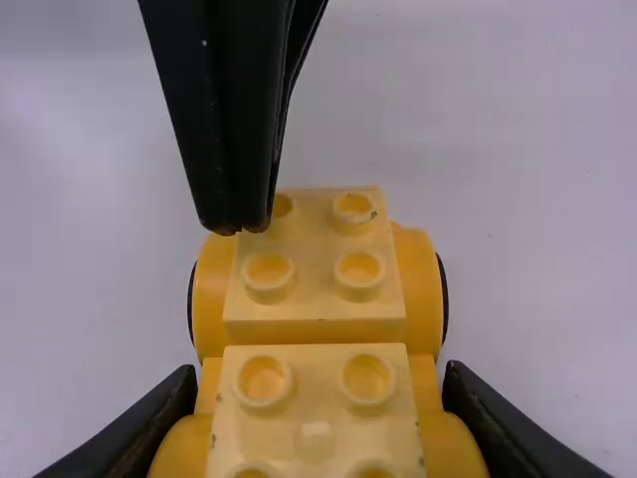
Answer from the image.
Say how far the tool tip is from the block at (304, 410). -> approx. 33 mm
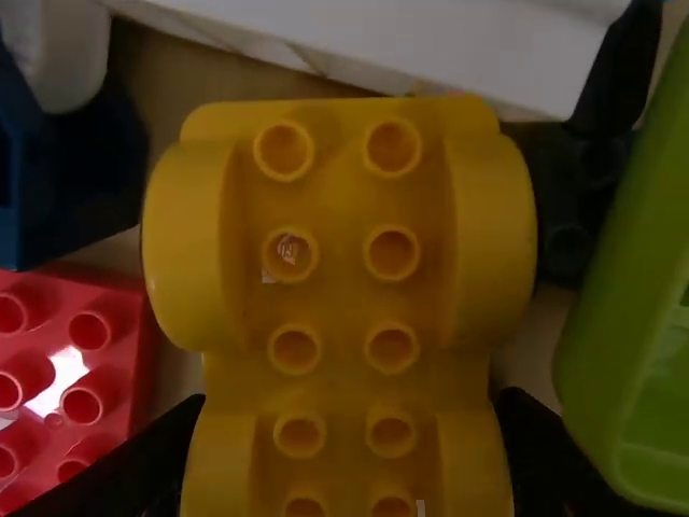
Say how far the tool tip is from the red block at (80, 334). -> approx. 60 mm
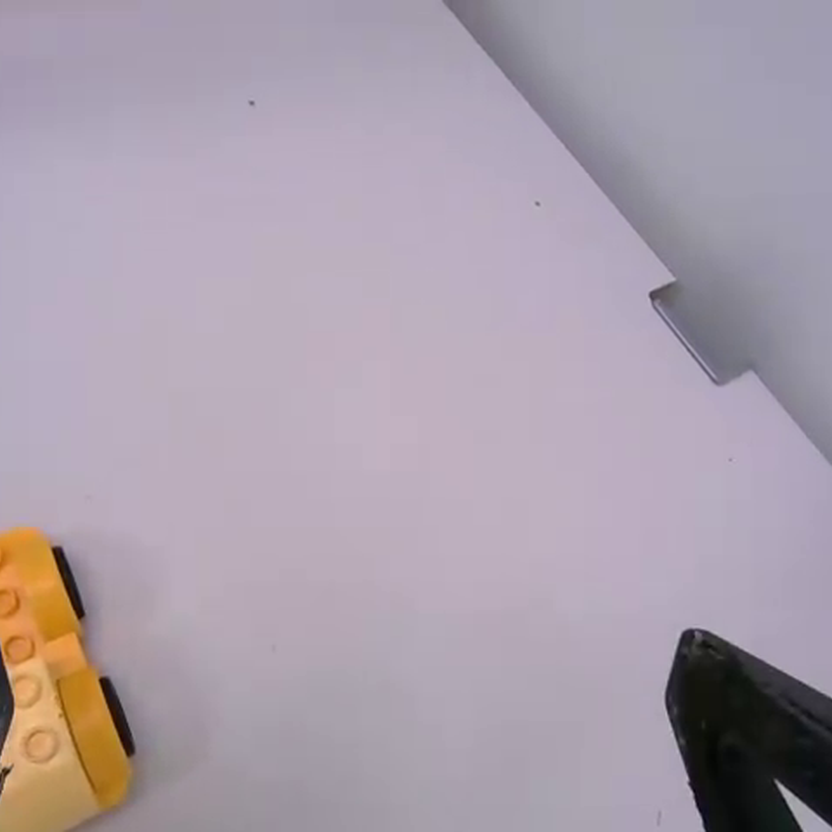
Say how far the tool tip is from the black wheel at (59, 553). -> approx. 167 mm
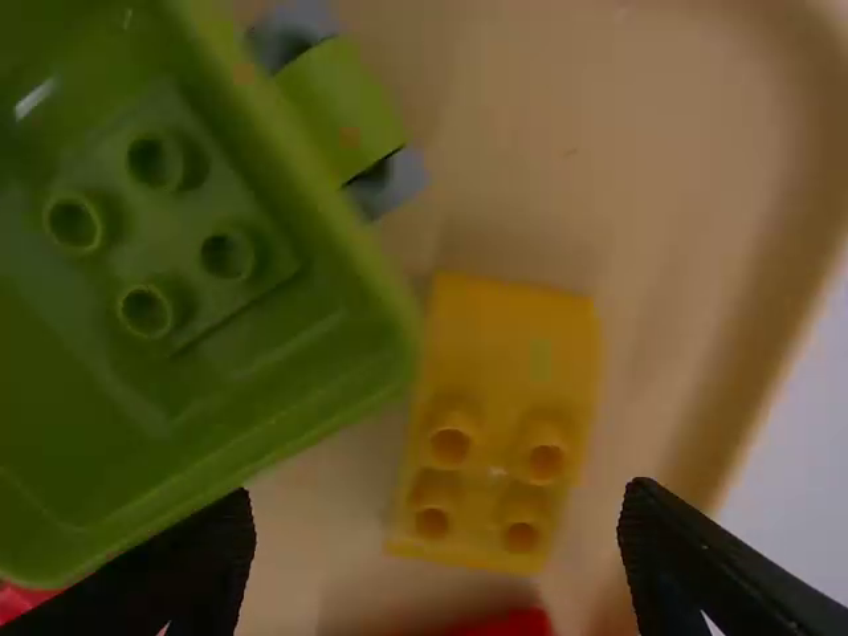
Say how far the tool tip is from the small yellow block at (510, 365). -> approx. 30 mm
